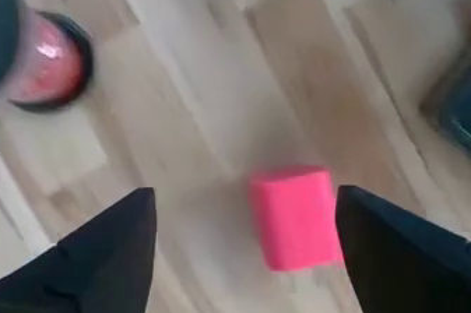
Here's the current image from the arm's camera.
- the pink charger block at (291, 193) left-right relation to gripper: Right
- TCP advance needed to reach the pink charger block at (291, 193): 6.8 centimeters
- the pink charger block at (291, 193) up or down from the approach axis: Down
